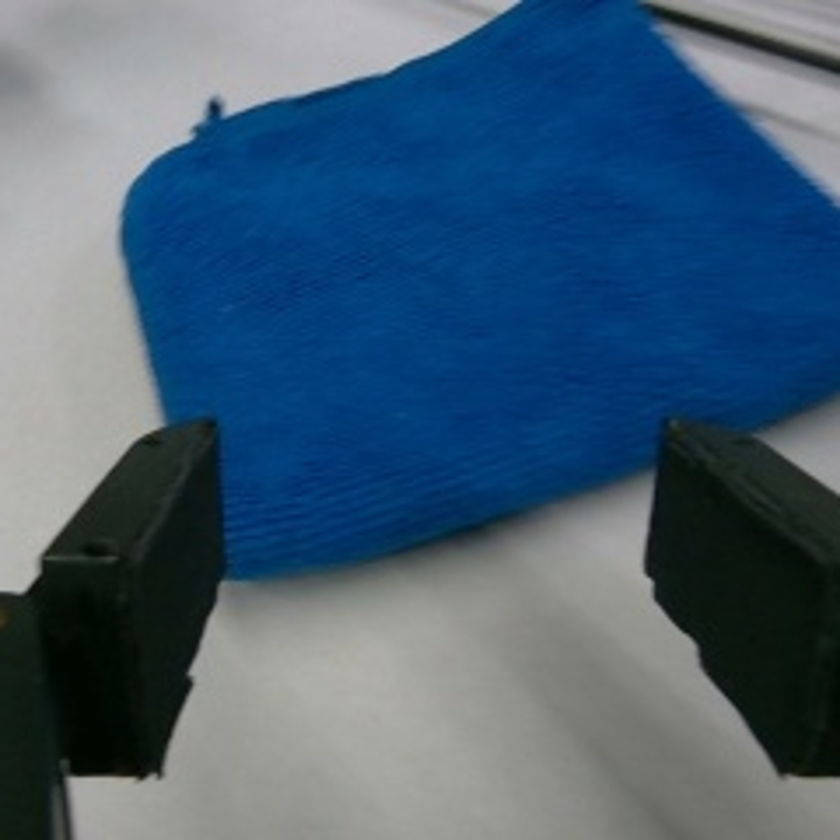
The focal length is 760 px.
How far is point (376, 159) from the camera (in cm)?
21.8
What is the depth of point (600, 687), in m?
0.14
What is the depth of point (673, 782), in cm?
12.4
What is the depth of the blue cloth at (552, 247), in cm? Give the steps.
True span ≈ 15.6 cm
Endpoints: (163, 393), (782, 161)
Span in pixels = √((782 − 163)² + (393 − 161)²) = 661 px
Distance from the camera = focal length × true span ÷ span in pixels = 760 × 15.6 ÷ 661 = 17.9 cm
